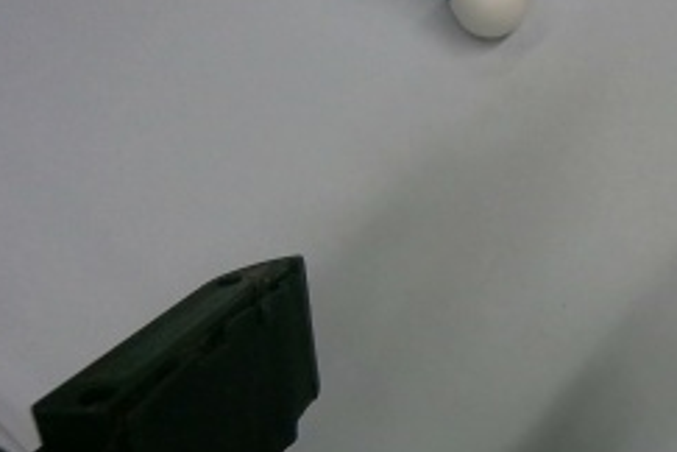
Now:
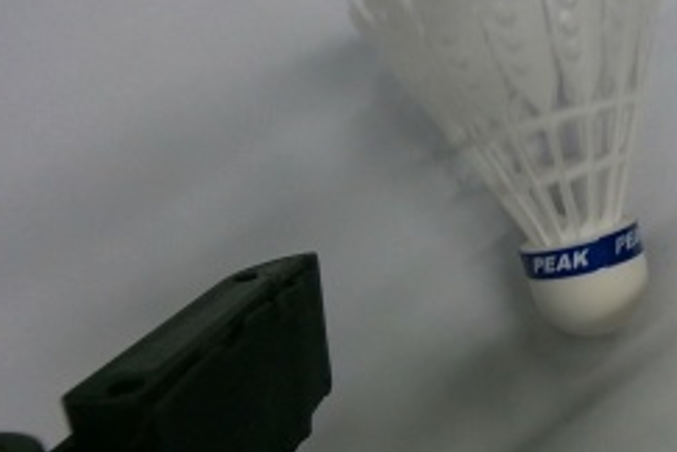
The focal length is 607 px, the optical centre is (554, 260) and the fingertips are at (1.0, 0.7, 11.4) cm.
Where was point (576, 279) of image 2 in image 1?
out of view
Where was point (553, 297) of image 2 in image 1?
[462, 3]
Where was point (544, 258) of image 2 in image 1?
out of view
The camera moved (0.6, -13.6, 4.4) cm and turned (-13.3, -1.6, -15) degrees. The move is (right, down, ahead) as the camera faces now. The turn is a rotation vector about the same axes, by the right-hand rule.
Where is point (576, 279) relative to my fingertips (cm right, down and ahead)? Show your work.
In image 1: out of view, so can't triangulate
Estimated depth ≈ 11.8 cm
Right of the camera = (x − centre x) × depth / focal length = (576 − 554) × 11.8 / 607 = 0.4 cm
Down from the camera = (y − centre y) × depth / focal length = (279 − 260) × 11.8 / 607 = 0.4 cm
Offset = (right, down, depth) − fingertips = (0.4, 0.4, 11.8) − (1.0, 0.7, 11.4) = (-0.6, -0.3, 0.4) cm
Would the fingertips close on that exact spot? maybe
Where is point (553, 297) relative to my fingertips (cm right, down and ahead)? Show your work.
In image 1: (462, 3)
Lens distortion: small
Without the rotation = (462, 3) rotated by (13.3, 1.6, 15) degrees = (567, -199)
Shift in y = -199 − 297 = -496 px
Pixels from centre = -199 − 260 = -459 px
Depth = (focal length × move down − pixels from centre × move ahead) / shift = (607 × (-13.6) − (-459) × 4.4) / (-496) = (-8255.2 − (-2019.6)) / (-496) = -6235.6 / (-496) = 12.6 cm
Right of the camera = (x − centre x) × depth / focal length = (553 − 554) × 12.6 / 607 = 0.0 cm
Down from the camera = (y − centre y) × depth / focal length = (297 − 260) × 12.6 / 607 = 0.8 cm
Offset = (right, down, depth) − fingertips = (0.0, 0.8, 12.6) − (1.0, 0.7, 11.4) = (-1.0, 0.1, 1.2) cm
Would the fingertips close on that exact spot? maybe
